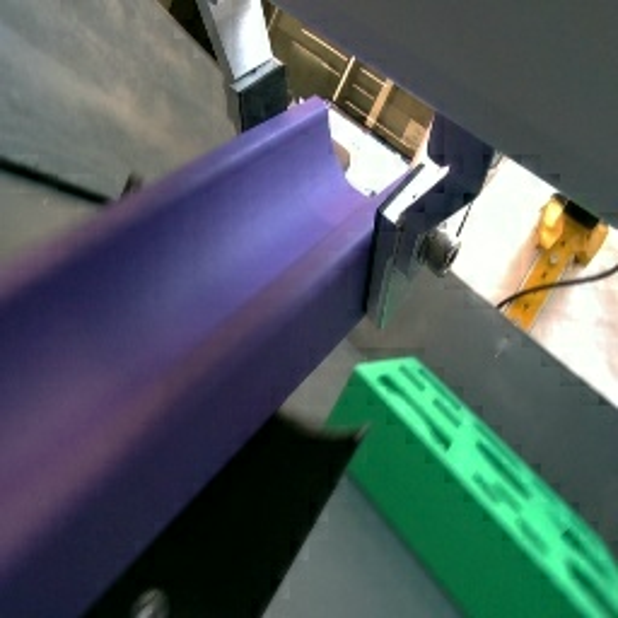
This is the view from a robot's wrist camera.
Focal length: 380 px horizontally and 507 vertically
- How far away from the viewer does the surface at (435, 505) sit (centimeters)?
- Roughly 24 centimeters.
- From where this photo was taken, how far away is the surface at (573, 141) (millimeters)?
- Looks like 62 millimeters.
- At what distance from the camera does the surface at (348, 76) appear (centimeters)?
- It's 280 centimeters away.
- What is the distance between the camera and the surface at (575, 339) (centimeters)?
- 54 centimeters or so.
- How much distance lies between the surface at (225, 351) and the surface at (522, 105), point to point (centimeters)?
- roughly 7 centimeters
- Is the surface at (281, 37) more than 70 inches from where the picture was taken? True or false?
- true
